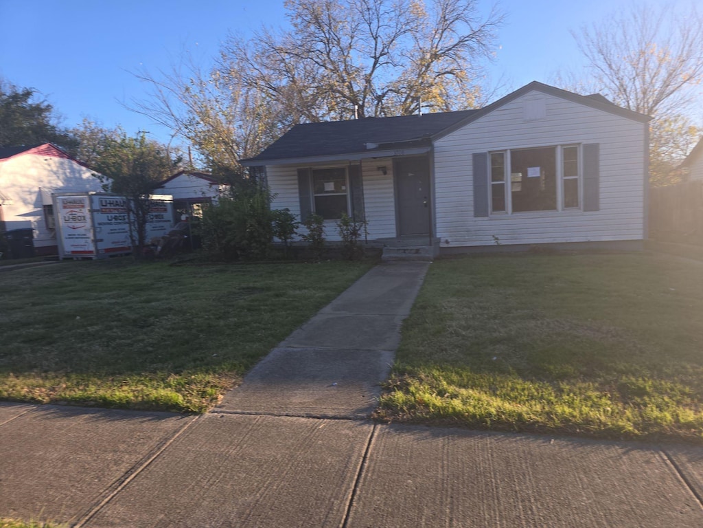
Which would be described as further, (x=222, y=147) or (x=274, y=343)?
(x=222, y=147)

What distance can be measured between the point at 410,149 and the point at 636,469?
1009 cm

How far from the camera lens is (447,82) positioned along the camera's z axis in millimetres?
26438

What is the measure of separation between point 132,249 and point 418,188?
9327mm

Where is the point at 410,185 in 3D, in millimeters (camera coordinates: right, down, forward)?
(1664, -2228, 13336)

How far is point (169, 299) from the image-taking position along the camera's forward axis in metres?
7.85

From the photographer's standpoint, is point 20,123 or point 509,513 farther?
point 20,123

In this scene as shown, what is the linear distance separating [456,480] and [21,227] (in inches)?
821

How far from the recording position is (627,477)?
9.05 feet

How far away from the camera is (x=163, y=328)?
19.8 feet

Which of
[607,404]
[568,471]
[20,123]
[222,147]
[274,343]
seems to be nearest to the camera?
[568,471]

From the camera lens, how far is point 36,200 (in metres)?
19.2

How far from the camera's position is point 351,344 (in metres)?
5.27

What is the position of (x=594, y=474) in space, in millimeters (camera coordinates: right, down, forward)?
(1448, 1248, 2799)

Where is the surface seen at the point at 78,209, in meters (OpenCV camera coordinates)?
(-9.03, -1.81, 15.58)

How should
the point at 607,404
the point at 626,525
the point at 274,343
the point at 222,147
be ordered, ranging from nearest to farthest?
the point at 626,525 → the point at 607,404 → the point at 274,343 → the point at 222,147

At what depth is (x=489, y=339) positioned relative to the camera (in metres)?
5.09

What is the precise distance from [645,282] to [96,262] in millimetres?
14482

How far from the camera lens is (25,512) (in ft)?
8.50

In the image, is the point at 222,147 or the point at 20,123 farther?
the point at 20,123

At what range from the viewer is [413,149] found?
473 inches

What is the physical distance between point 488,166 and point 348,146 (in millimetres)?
3846

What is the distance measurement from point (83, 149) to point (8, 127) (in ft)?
17.9
